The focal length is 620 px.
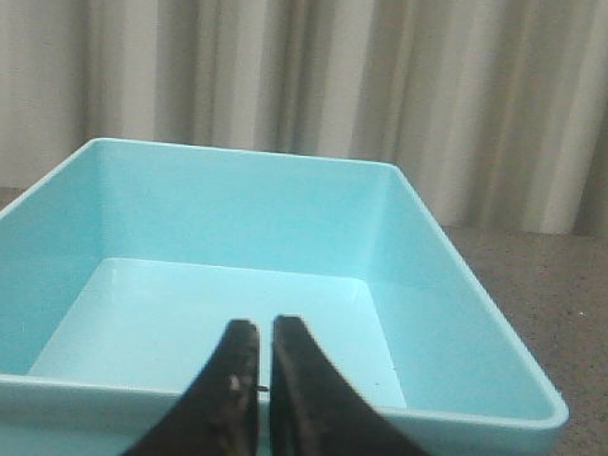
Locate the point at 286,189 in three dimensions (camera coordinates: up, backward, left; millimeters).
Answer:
(31, -493, 14)

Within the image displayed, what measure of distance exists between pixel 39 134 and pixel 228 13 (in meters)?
0.228

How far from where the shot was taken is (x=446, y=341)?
32.1 cm

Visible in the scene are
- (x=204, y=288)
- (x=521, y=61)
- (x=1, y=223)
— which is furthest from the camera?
(x=521, y=61)

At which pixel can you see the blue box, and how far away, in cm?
(240, 228), 50.2 cm

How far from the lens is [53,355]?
0.369 meters

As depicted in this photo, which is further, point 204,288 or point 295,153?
point 295,153

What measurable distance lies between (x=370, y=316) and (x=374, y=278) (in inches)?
1.51

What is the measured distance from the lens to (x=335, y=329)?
0.443 metres

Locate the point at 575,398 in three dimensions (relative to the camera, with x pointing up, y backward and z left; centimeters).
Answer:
(-10.7, -41.2, -17.1)

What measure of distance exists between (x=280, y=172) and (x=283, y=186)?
0.038ft

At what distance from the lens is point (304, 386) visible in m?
0.085

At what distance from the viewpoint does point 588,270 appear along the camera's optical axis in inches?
24.49

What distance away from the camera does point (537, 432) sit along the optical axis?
8.12 inches

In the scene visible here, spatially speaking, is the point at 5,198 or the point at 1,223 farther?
the point at 5,198

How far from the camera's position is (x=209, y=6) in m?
0.628

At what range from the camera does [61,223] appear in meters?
0.395

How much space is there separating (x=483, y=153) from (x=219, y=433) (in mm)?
647
